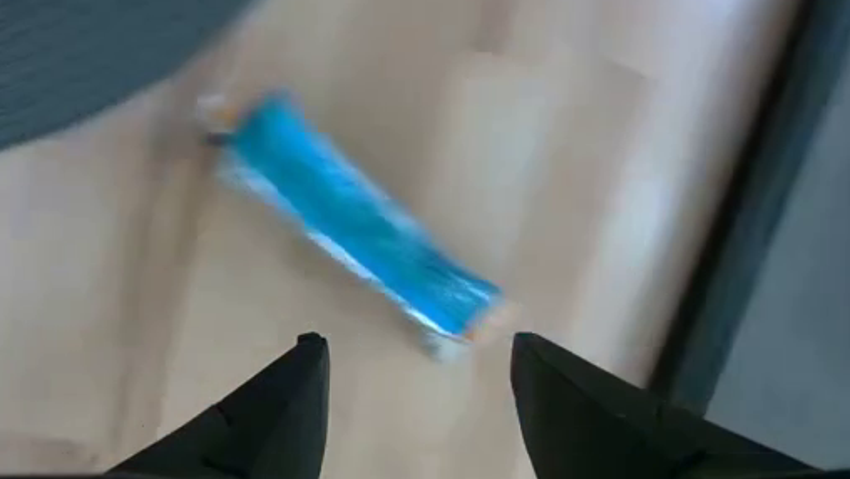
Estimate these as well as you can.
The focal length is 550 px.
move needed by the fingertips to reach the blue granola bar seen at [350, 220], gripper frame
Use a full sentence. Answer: Expressed in the hand's own frame, the displacement to the blue granola bar seen at [350, 220] is 21 mm left, 9 mm up and 76 mm forward.
